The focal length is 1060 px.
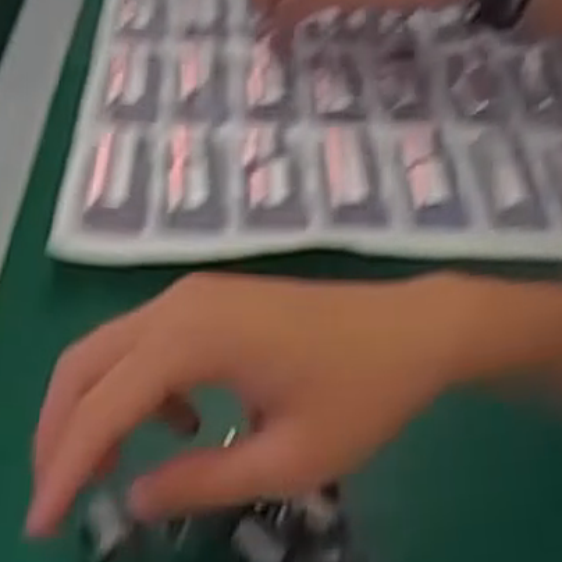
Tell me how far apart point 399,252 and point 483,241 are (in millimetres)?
46

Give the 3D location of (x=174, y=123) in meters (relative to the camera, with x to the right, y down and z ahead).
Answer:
(-0.063, -0.093, 0.624)

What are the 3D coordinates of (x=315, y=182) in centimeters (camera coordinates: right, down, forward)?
(1.8, -5.2, 56.1)

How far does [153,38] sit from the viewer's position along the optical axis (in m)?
0.72

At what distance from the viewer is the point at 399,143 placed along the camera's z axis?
24.16 inches

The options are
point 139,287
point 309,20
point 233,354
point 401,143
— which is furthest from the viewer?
point 309,20

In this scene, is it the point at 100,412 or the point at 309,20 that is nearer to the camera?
the point at 100,412

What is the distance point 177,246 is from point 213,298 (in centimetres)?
18.6

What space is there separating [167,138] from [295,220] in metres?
0.11

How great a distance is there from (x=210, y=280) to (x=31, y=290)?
0.583ft

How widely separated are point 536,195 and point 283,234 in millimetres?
142

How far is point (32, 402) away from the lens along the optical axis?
19.38 inches

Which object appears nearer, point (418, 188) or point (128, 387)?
point (128, 387)

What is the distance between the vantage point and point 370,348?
349 mm

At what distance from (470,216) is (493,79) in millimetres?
153

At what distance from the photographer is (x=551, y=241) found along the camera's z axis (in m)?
0.55

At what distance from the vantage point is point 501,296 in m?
0.37

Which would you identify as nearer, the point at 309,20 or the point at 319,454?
the point at 319,454

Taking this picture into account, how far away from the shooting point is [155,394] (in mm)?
339

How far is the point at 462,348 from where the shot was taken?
0.35 metres

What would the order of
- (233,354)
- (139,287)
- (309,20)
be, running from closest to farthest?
(233,354) < (139,287) < (309,20)

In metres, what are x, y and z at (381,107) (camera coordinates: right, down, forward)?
(0.062, -0.106, 0.641)

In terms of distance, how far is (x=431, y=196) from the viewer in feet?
1.85
